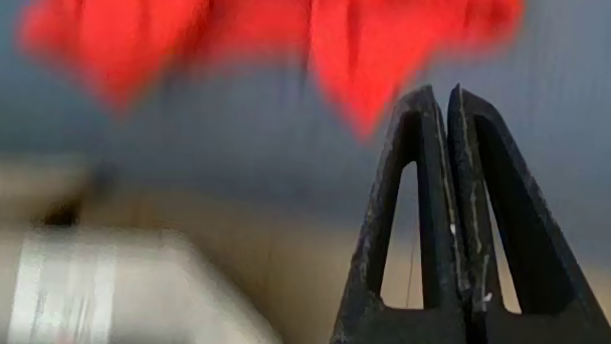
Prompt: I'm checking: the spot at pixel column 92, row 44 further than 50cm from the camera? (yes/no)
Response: no

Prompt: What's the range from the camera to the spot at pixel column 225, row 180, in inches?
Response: approximately 17.1in

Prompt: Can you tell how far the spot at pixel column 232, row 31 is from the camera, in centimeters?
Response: approximately 36.9cm

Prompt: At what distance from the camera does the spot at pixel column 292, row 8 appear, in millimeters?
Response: approximately 358mm

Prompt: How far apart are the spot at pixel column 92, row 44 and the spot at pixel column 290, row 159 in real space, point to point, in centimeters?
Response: approximately 13.1cm

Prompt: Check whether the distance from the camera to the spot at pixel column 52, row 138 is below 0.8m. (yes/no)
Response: yes

